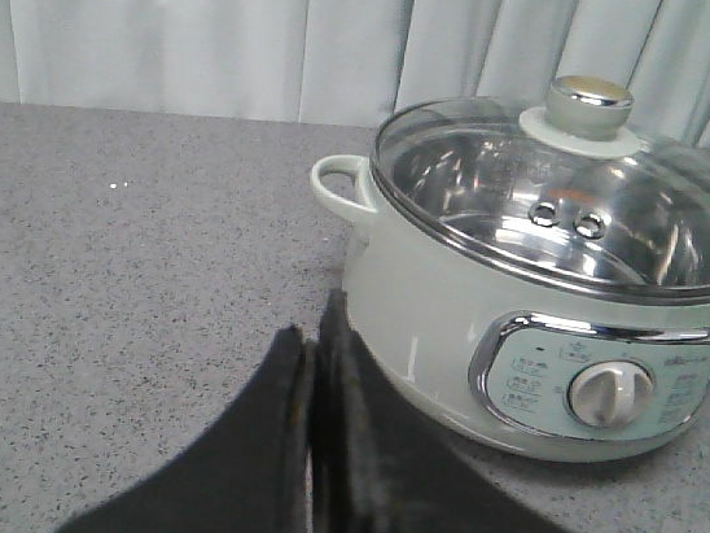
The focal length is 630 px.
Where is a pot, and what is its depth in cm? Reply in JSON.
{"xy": [540, 269], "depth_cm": 30.0}
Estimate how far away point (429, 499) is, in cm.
6.5
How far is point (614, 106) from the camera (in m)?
0.352
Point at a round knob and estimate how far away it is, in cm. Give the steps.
Pixel: (610, 392)
Edge pixels: (569, 394), (651, 394)
Size in the image = 651 - 569 = 82 px
True size: about 3.9 cm
Depth = focal length * true size / size in the image = 630 * 3.9 / 82 = 30.0 cm
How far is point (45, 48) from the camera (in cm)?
69.4
